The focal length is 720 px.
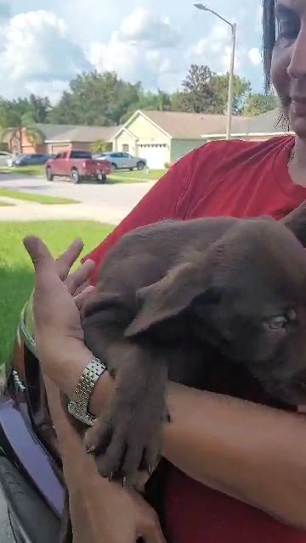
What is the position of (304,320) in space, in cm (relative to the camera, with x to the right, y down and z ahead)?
(25, 8, 120)

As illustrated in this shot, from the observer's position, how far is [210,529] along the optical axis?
1.37 m

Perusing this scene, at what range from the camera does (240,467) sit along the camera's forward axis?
122 cm

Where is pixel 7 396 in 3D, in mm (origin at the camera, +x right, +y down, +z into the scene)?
(-540, 465, 2656)

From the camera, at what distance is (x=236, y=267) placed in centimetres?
121

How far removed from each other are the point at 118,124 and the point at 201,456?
52.9m

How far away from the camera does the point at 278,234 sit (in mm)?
1258

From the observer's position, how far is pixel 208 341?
1235 millimetres

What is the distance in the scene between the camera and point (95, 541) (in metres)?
1.45

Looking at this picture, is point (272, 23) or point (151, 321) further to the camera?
point (272, 23)

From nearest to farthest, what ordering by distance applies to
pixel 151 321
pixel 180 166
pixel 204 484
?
pixel 151 321
pixel 204 484
pixel 180 166

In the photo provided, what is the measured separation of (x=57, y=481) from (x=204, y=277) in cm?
123

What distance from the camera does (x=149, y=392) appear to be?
1.21 meters

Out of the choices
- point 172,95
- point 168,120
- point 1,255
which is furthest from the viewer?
point 172,95

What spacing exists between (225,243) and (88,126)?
52006 mm

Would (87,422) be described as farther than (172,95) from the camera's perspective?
No

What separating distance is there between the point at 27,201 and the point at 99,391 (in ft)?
40.3

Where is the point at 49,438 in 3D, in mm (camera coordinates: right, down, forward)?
(-330, 534, 2291)

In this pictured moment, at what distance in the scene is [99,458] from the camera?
4.02 feet

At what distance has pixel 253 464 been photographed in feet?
3.97

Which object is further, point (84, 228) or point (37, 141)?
point (37, 141)

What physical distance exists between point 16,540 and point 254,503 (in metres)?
1.37

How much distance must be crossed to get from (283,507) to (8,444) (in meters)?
1.41
